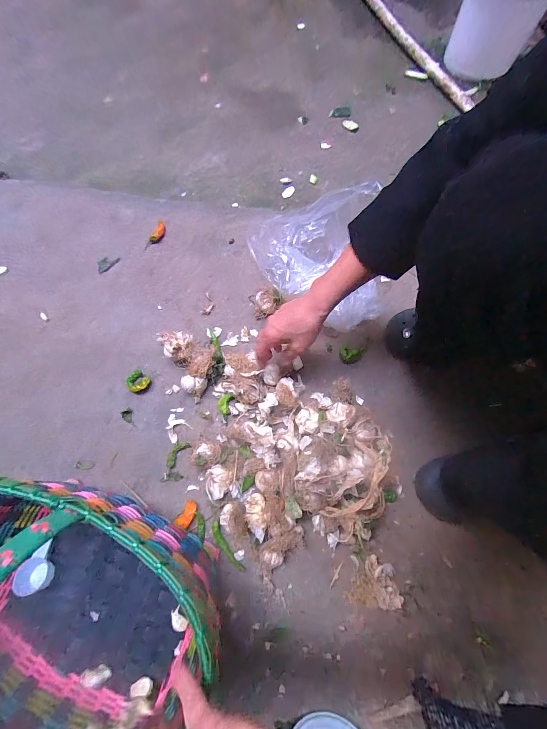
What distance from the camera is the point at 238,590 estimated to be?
459 millimetres

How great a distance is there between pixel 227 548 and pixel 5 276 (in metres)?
0.687

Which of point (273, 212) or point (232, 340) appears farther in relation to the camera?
point (273, 212)

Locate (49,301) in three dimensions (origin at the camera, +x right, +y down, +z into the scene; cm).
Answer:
(-44.9, -12.6, 60.8)

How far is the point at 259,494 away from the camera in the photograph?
1.574ft

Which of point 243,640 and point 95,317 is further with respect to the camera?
point 95,317

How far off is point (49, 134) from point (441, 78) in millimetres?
1011

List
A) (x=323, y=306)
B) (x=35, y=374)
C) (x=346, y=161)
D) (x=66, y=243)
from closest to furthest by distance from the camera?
(x=323, y=306) < (x=35, y=374) < (x=66, y=243) < (x=346, y=161)

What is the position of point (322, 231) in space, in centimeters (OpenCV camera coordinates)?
(9.6, -26.3, 60.3)

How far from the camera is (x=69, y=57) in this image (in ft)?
2.509

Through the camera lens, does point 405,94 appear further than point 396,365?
Yes

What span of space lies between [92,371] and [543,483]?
0.729 metres

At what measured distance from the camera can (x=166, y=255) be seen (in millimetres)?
632

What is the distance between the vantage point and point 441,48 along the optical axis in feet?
2.893

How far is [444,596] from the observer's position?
0.468 metres

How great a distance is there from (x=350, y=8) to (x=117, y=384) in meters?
1.221

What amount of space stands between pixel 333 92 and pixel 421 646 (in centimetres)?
119.9

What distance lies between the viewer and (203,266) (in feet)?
2.064

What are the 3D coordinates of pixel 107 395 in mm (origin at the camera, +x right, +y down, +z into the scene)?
(-305, 57, 557)

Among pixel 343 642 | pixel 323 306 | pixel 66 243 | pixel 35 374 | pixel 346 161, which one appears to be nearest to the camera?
pixel 323 306

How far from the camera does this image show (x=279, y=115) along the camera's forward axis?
0.803 meters

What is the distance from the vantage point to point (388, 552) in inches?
19.00

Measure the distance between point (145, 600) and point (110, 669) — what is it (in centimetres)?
8.5
